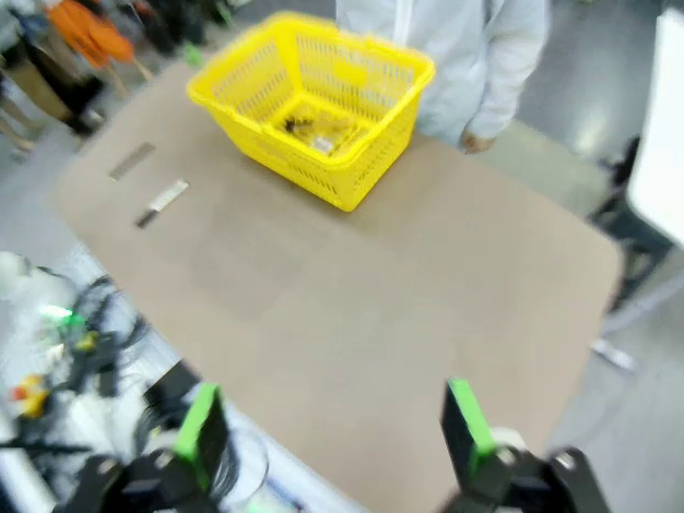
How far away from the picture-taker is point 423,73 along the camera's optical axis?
541 mm

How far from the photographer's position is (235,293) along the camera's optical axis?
67.3 centimetres

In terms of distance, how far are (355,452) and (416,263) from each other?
30.5cm

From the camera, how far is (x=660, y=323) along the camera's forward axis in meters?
1.301

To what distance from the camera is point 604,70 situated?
1.764 meters

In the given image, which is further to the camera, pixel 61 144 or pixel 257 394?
pixel 61 144

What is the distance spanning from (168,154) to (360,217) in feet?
1.567

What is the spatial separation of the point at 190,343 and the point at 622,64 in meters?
2.572

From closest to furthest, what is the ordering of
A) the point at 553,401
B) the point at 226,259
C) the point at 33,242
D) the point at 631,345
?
the point at 553,401
the point at 226,259
the point at 631,345
the point at 33,242

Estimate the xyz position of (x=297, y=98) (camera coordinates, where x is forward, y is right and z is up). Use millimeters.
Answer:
(760, -88, 319)

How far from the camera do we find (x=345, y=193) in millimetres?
584

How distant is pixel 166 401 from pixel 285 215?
40.6 centimetres

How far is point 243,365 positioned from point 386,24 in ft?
2.086

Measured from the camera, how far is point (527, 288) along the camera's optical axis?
558 mm

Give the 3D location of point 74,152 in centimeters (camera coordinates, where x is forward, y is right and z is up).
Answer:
(205.5, -167.1, 66.9)

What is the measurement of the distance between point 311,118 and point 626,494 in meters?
1.726

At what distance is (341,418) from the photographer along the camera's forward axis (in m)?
0.558

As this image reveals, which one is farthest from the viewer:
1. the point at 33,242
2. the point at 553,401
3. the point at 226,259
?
the point at 33,242

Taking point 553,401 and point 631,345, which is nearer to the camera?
point 553,401

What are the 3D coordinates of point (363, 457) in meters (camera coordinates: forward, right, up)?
(0.525, 0.032, -0.290)

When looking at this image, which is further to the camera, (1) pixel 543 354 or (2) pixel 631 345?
(2) pixel 631 345

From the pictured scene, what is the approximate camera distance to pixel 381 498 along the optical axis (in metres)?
0.494

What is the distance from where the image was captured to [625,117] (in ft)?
5.324
